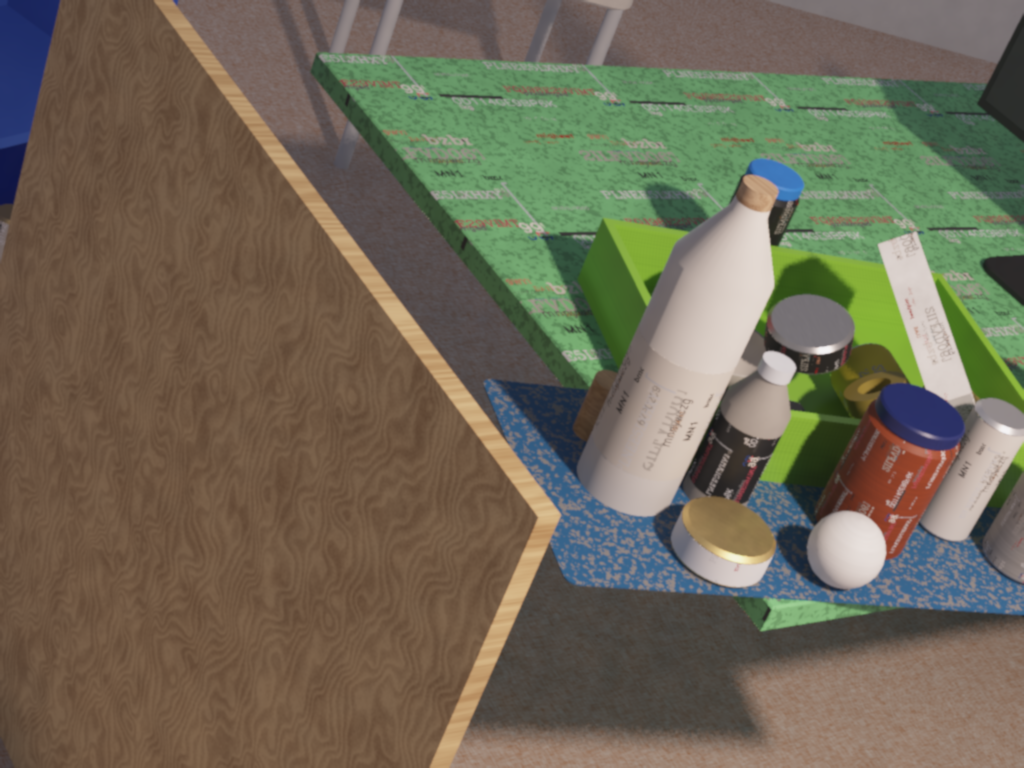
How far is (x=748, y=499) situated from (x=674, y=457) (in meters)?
0.112

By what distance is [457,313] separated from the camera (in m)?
3.411

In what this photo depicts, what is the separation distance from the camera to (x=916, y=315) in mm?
1897

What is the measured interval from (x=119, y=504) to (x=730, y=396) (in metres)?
0.655

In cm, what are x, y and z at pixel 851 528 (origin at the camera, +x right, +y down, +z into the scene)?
(28.8, 12.2, 171.9)

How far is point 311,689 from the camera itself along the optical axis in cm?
172.5

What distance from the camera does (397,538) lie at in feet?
5.243

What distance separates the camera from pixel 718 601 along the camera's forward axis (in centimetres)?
299.6

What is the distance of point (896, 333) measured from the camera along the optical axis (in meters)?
2.172

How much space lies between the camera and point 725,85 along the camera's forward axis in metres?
2.580

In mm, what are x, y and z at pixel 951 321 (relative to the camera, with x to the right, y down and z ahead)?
(458, -65, 2113)

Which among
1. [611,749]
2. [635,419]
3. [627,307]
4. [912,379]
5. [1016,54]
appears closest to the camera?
[635,419]

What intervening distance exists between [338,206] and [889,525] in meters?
1.952

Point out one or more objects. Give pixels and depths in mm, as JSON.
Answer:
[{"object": "jar", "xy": [895, 462], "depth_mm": 1743}]

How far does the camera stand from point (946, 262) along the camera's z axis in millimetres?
2369

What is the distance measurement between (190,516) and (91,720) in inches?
13.45

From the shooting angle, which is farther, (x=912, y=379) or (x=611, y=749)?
(x=611, y=749)

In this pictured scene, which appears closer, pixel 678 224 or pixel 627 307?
pixel 627 307
